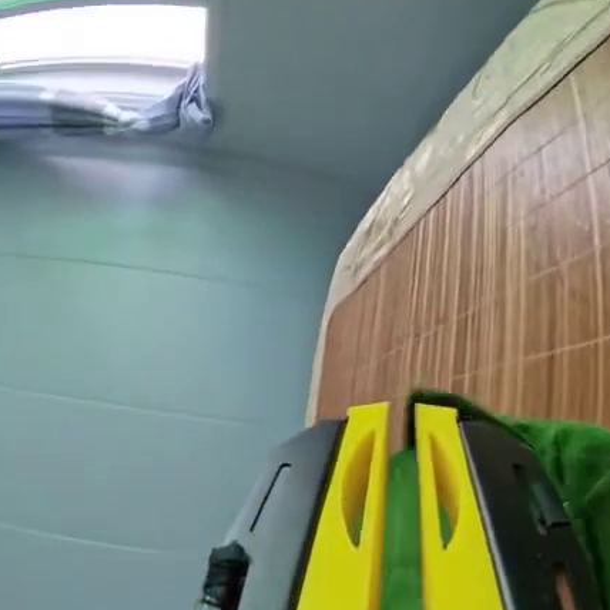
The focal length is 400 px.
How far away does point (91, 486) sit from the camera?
4.153 ft

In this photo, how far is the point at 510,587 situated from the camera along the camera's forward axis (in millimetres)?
50

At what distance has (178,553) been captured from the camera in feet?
4.06

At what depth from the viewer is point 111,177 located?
71.18 inches

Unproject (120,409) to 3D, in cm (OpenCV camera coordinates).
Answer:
(-68.6, 33.5, 138.2)

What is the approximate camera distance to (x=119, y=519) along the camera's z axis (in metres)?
1.23

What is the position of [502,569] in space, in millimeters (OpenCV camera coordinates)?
(34, 47, 54)

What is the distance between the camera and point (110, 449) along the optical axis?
1.31m

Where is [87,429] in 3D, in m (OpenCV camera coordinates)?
(-0.824, 0.396, 1.357)

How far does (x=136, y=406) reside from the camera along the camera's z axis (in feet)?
4.56

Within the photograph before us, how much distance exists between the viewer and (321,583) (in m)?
0.06

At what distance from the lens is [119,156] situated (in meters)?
1.82
